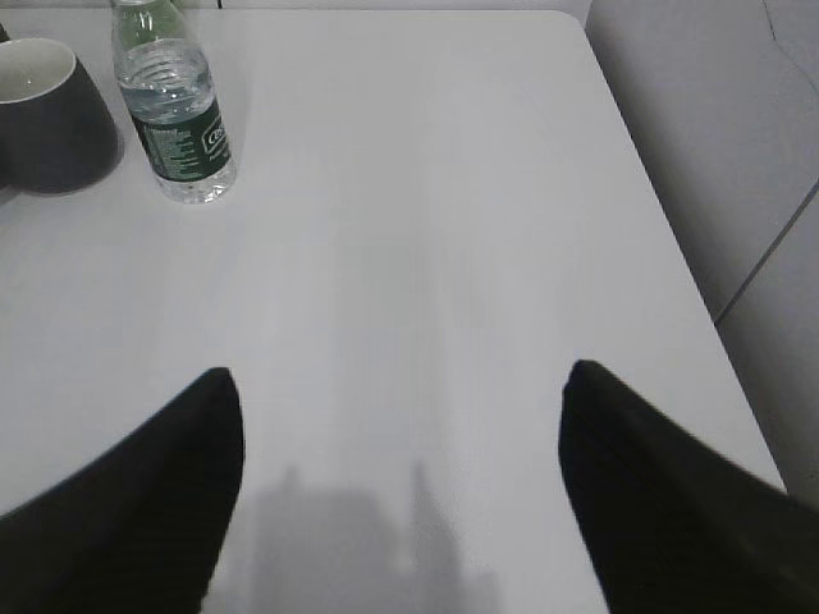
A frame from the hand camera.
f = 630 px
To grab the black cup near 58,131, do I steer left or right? left
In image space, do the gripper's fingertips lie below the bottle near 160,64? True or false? true
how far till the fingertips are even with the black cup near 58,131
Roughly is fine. 13 in
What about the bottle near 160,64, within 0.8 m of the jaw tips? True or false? true
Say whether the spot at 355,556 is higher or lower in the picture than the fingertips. lower
